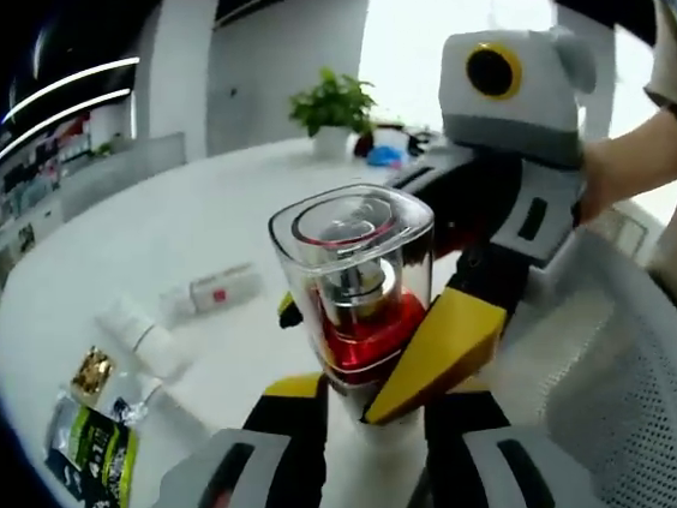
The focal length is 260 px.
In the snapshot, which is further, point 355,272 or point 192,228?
point 192,228

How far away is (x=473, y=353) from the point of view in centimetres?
5.8

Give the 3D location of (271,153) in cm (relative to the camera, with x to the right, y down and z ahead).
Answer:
(-30.9, -45.4, 106.5)

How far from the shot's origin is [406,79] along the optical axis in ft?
5.80

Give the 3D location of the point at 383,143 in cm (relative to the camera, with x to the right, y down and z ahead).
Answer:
(15.5, -40.1, 85.2)

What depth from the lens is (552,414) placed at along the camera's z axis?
13.2 centimetres

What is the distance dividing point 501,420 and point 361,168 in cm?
83.6

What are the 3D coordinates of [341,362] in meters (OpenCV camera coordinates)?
(0.000, 0.032, 0.072)

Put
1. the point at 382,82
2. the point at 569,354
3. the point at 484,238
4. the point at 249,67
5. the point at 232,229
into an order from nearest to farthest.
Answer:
the point at 484,238 → the point at 569,354 → the point at 232,229 → the point at 382,82 → the point at 249,67

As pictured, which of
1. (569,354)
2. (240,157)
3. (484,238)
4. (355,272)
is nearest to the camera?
(355,272)

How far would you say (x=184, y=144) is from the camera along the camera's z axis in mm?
1533

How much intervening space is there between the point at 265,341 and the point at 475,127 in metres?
0.24

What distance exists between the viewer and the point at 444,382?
0.201 ft

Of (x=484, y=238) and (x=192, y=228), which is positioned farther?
(x=192, y=228)

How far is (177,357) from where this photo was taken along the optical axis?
18.6 centimetres

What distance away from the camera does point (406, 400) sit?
59 mm

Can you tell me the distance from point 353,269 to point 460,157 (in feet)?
0.32

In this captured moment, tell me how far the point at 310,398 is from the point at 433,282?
260 millimetres

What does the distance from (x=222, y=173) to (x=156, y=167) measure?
1.17 metres

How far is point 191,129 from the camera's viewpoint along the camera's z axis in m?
2.17

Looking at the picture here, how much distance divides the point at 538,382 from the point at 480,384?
7.02 inches

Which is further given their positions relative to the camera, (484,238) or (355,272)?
(484,238)

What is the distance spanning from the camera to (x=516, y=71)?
6.5 centimetres
